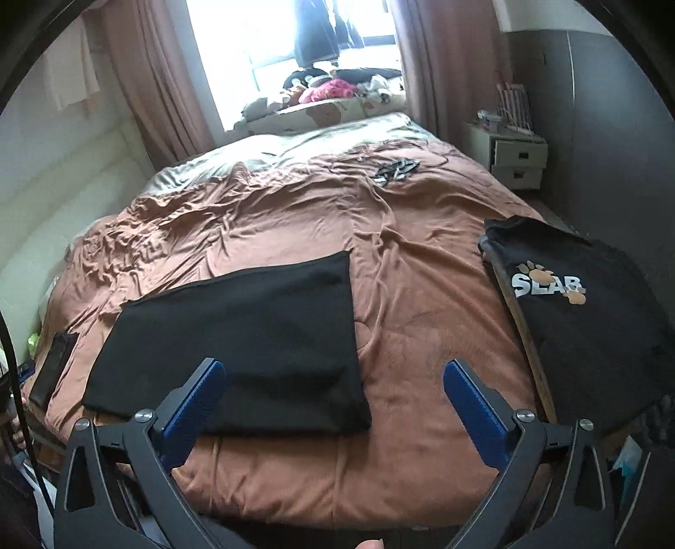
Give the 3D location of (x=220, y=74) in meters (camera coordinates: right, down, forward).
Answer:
(-0.885, -1.631, 1.412)

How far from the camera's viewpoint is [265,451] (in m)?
0.262

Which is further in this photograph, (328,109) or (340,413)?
(328,109)

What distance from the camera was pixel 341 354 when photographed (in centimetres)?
33.5

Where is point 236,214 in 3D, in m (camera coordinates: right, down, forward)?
(-0.277, -0.200, 0.698)

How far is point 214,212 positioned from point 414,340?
27.19 inches

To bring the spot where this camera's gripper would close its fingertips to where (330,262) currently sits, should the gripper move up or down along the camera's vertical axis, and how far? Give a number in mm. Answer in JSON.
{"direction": "up", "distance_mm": 77}

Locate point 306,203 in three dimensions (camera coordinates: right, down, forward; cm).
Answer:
(-7.1, -20.7, 64.9)

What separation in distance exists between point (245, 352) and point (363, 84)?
6.045ft

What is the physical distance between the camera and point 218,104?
144.4 centimetres

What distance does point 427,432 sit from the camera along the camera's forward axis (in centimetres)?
23.4

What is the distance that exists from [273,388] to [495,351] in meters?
0.291

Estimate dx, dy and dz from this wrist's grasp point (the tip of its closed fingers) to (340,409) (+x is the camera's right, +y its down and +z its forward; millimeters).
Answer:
(6, 104, 147)

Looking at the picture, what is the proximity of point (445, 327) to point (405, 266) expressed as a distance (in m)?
0.133

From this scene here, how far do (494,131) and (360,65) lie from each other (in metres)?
1.284

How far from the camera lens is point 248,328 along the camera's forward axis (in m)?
0.411

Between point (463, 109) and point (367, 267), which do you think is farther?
point (463, 109)

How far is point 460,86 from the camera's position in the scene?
3.750ft

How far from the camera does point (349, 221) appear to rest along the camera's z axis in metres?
0.558

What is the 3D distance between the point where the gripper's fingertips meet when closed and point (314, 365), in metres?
0.216

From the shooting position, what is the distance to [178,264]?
24.00 inches

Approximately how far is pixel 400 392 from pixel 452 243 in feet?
0.986

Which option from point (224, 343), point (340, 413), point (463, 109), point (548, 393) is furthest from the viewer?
point (463, 109)

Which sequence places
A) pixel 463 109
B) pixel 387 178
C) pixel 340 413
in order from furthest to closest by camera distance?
1. pixel 463 109
2. pixel 387 178
3. pixel 340 413

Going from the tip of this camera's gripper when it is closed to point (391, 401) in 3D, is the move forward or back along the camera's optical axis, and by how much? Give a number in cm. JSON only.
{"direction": "forward", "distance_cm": 14.1}

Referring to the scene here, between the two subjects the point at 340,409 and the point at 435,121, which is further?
the point at 435,121

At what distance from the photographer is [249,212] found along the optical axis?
0.696m
